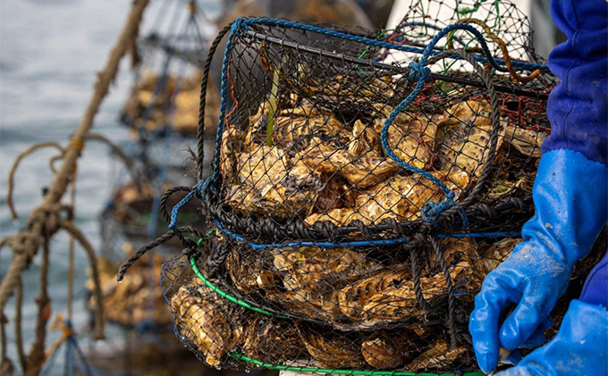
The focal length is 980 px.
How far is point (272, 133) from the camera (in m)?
1.281
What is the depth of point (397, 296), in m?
1.156
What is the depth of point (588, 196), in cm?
109.6
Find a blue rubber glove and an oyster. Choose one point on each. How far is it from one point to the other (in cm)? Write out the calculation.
Blue rubber glove: at (540, 254), depth ≈ 109.3 cm
Oyster: at (405, 196), depth ≈ 116.8 cm
Difference in the image plane ≈ 15.6 cm
Depth difference = 116.8 - 109.3 = 7.5 cm
Straight-line distance = √(difference in the image plane² + depth difference²) = √(15.6² + 7.5²) = 17.3 cm
